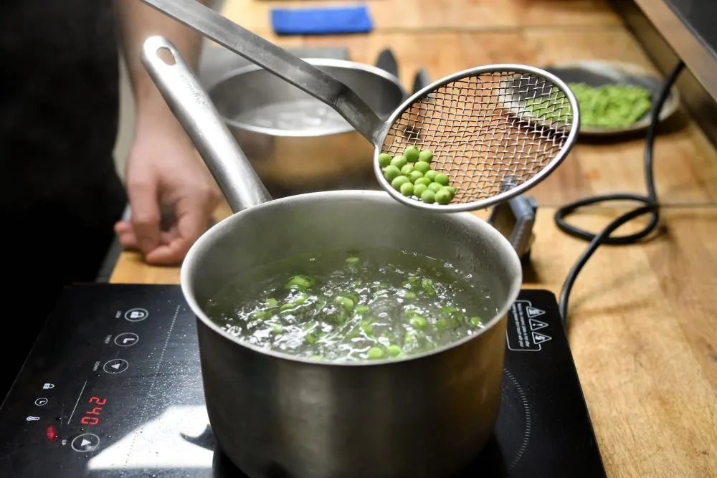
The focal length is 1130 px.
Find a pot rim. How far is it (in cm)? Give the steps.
Position in the image: (335, 196)
Edges: (180, 273), (521, 279)
Span in the image = sqrt((521 - 180)^2 + (279 - 273)^2) = 341 px
Real span: about 17.2 cm
Depth = focal length * real span / span in the image = 1130 * 17.2 / 341 = 57.0 cm
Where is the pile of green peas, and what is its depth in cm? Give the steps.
Position in the image: (416, 176)
Edges: (379, 154), (452, 198)
Span in the image = sqrt((452 - 379)^2 + (198 - 154)^2) = 85 px
Real span: about 4.7 cm
Depth = focal length * real span / span in the image = 1130 * 4.7 / 85 = 62.5 cm
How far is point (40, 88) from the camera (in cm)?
86.8
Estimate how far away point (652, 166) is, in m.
0.85
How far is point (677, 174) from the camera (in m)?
0.86
